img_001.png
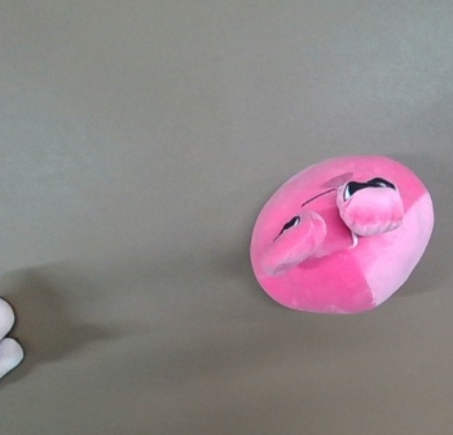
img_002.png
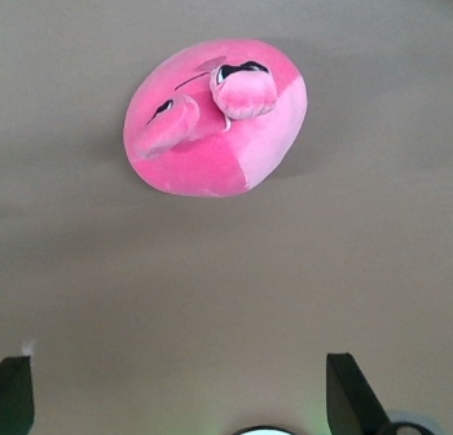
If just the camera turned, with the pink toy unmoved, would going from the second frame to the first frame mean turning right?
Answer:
no
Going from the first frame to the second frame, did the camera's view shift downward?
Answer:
yes
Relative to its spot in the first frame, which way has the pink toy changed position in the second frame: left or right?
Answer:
left
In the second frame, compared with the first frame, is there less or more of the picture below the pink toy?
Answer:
more
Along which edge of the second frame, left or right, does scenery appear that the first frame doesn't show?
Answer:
right
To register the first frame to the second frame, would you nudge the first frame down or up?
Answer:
up
